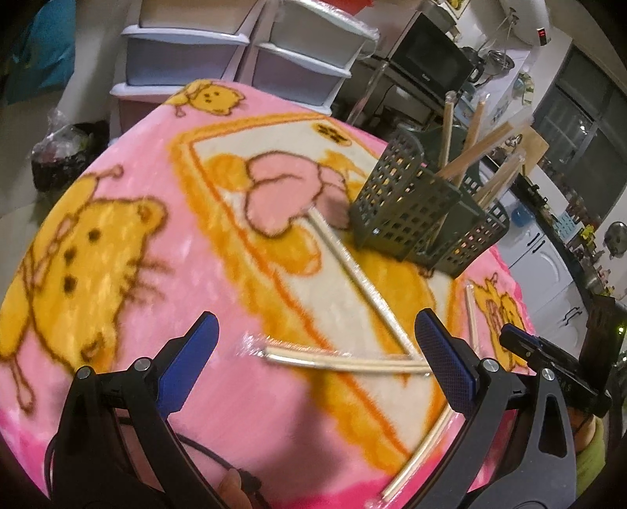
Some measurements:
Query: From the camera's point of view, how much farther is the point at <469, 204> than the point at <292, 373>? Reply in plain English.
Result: That's about 9.1cm.
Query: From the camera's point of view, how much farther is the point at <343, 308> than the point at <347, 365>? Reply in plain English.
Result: That's about 3.4cm.
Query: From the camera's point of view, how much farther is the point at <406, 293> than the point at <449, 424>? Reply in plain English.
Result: That's about 8.7cm.
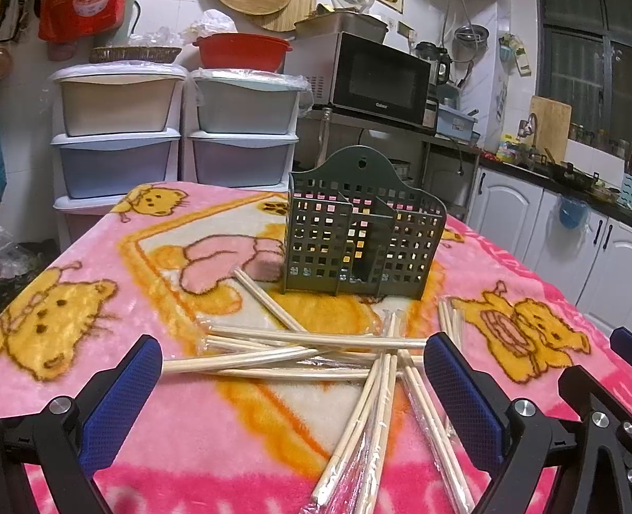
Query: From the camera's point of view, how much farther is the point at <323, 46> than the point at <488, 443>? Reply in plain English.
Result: That's about 83.8cm.
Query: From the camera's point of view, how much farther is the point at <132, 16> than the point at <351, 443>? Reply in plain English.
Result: That's about 51.8cm.
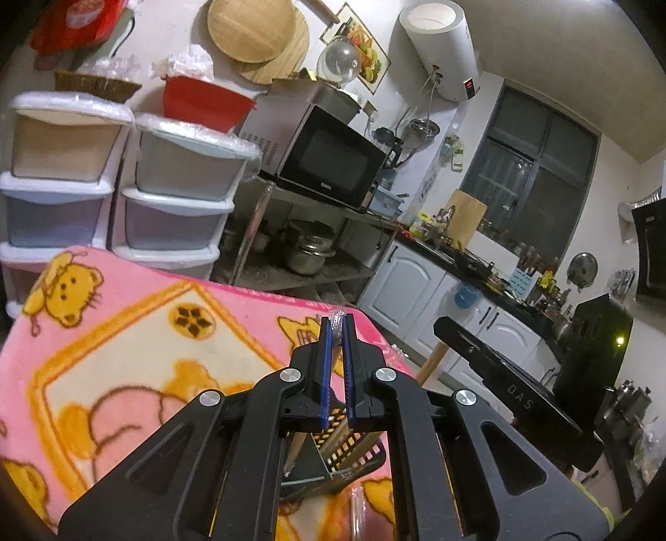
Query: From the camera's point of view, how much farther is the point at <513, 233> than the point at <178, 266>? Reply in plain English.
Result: That's about 120.0cm.
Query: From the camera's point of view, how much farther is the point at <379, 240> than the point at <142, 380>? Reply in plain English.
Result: That's about 148.9cm.
